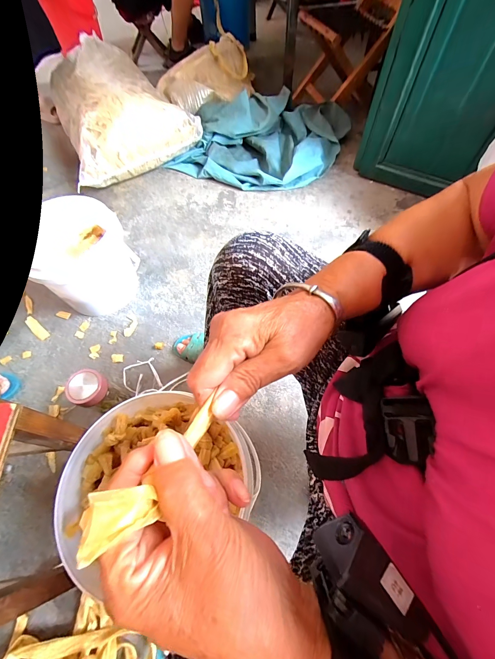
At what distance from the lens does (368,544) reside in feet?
0.501

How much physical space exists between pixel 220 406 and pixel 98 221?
0.815 meters

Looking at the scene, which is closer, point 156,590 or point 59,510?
point 156,590

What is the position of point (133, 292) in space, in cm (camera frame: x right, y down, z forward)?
(-34.0, -11.0, 85.6)

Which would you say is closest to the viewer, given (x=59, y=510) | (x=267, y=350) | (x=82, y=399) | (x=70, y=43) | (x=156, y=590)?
(x=156, y=590)

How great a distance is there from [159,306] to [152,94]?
2.524 feet

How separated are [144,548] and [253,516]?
1.740 ft

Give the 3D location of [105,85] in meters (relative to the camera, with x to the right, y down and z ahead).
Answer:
(-0.465, -0.798, 0.941)

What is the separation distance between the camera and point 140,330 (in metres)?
0.805

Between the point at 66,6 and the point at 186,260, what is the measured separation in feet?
4.614

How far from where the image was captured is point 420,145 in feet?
3.153

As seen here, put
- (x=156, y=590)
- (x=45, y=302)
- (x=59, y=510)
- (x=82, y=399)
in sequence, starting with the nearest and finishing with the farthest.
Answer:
(x=156, y=590) → (x=59, y=510) → (x=82, y=399) → (x=45, y=302)

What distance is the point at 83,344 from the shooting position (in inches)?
30.98

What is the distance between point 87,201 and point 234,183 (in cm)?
54.1

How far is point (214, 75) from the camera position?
4.042 feet

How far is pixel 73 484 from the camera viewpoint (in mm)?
420

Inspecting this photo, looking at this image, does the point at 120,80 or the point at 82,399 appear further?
the point at 120,80

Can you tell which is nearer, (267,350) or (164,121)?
(267,350)

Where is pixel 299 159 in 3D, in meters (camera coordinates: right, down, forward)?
(0.193, -0.632, 1.066)

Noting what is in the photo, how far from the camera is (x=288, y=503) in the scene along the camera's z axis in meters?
0.602

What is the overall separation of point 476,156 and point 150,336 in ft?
3.883

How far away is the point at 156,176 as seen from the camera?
3.704 feet

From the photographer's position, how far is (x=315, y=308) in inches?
8.14
